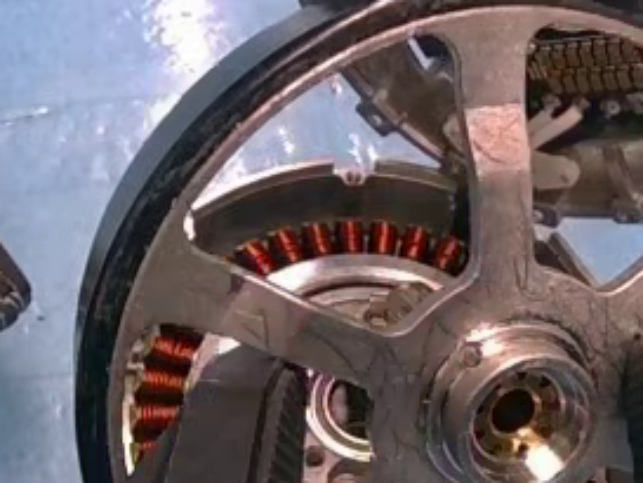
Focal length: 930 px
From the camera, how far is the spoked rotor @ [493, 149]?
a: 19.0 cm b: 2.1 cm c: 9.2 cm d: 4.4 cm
c
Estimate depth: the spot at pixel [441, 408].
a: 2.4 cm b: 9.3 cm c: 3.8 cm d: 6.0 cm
b
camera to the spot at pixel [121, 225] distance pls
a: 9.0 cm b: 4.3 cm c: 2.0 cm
a
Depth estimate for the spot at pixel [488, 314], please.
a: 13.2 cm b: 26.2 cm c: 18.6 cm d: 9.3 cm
d
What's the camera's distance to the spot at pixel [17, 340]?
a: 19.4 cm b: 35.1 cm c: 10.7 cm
a
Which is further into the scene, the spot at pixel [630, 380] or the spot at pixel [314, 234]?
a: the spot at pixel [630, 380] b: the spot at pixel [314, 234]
b
